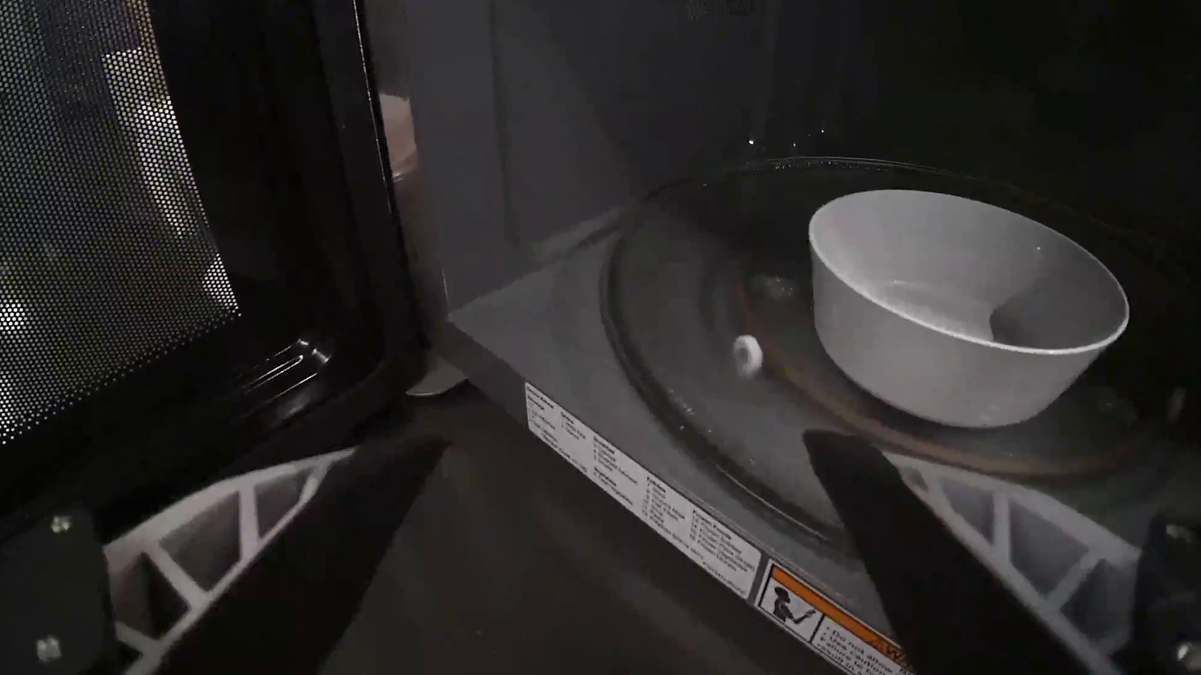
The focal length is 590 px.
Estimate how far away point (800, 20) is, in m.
0.408
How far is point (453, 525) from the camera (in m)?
0.234
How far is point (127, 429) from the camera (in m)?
0.181
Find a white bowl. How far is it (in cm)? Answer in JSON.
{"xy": [965, 302], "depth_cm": 26.1}
